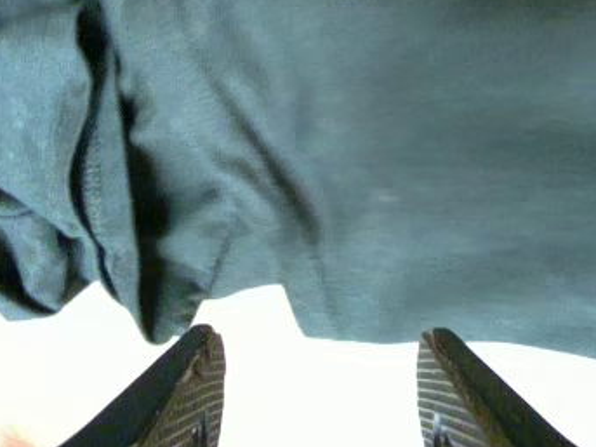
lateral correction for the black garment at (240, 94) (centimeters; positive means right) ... -2.5
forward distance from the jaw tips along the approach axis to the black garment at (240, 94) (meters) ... 0.099
